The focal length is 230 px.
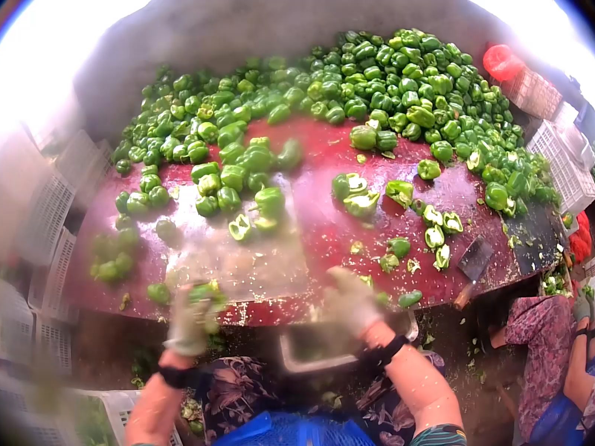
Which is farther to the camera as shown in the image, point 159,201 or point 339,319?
point 159,201

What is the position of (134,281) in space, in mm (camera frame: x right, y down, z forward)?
(-521, 177, 576)

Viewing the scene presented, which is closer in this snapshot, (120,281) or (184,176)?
(120,281)

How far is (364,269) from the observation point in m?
0.549

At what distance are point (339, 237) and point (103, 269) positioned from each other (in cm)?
80.4

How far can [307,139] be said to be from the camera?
81.9cm

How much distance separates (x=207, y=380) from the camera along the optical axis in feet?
0.981

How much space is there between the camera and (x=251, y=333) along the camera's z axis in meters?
0.765

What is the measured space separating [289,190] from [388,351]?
0.523 metres

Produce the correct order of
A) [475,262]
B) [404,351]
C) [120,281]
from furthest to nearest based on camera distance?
[120,281]
[475,262]
[404,351]

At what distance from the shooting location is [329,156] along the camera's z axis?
30.05 inches

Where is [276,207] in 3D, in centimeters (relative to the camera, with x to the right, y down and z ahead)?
(-5.5, -4.1, 60.3)

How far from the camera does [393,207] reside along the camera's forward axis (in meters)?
0.658

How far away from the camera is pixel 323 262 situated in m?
0.567

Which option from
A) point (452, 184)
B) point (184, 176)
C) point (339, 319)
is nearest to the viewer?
point (339, 319)

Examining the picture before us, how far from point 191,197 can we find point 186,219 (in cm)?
9.6

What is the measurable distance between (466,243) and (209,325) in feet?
2.320

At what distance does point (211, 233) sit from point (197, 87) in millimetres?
844

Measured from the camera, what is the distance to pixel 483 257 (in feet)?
1.696

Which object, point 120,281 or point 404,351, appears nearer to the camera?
point 404,351

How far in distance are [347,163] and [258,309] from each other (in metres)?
0.538

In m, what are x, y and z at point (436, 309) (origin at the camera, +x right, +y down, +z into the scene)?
(0.561, 0.339, 0.748)

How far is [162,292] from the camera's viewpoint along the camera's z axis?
518 mm
